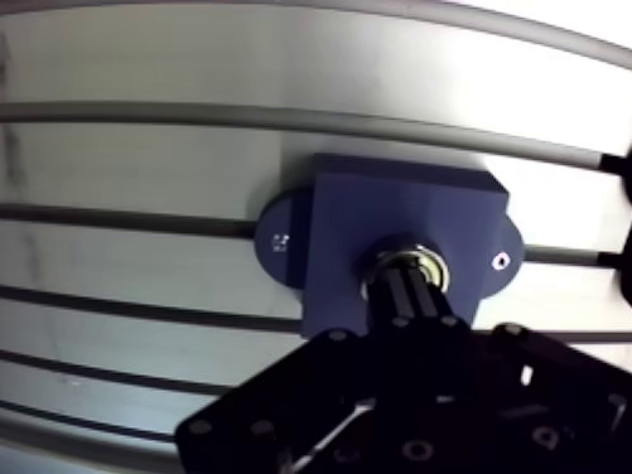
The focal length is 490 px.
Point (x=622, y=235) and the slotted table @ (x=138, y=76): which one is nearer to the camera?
The slotted table @ (x=138, y=76) is nearer the lens.
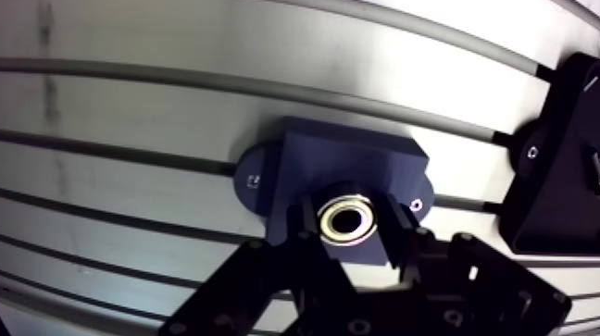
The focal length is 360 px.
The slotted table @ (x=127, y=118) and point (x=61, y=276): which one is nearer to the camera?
The slotted table @ (x=127, y=118) is nearer the lens.
